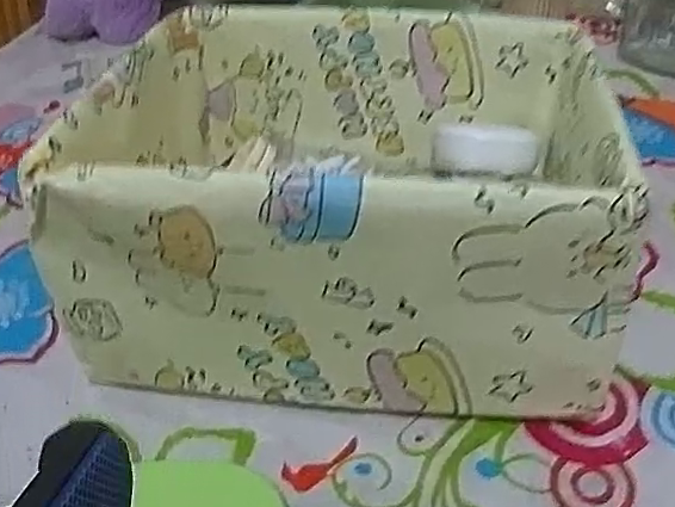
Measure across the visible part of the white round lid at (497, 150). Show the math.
True size ≈ 4.6 cm
Edge pixels: (432, 147), (542, 153)
Size in the image = √((542 - 432)² + (153 - 147)²) = 110 px
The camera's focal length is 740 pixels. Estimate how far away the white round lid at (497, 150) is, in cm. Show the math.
Distance = focal length · true size / size in the image = 740 · 4.6 / 110 = 30.9 cm
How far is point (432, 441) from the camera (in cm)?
25.2
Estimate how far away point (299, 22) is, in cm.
32.8
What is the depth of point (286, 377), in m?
0.25
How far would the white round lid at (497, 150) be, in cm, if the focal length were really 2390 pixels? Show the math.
Distance = focal length · true size / size in the image = 2390 · 4.6 / 110 = 99.9 cm
